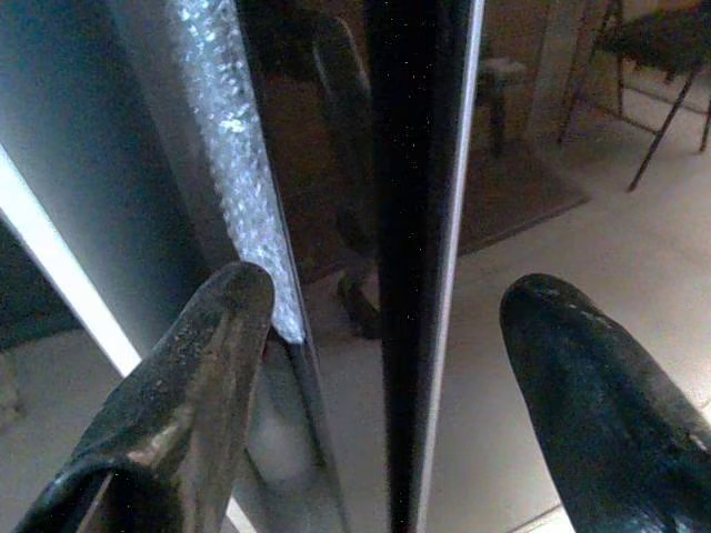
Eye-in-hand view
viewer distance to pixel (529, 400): 8.8 centimetres
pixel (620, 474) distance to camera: 6.2 centimetres
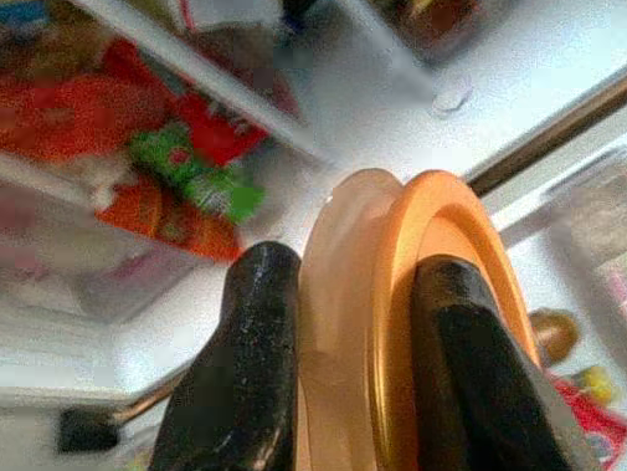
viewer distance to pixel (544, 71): 50.9 centimetres
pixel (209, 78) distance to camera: 51.1 centimetres
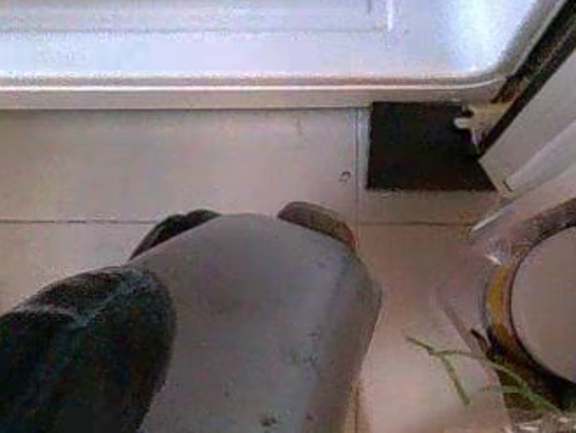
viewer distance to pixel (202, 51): 47.4 centimetres
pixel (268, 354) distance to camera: 14.1 centimetres
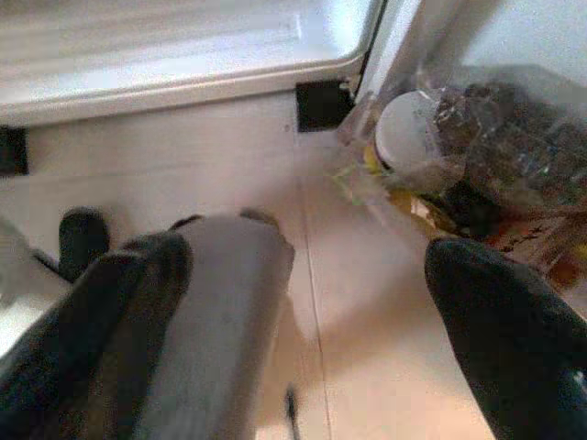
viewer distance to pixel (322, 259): 56.4 centimetres
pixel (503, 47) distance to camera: 24.1 centimetres
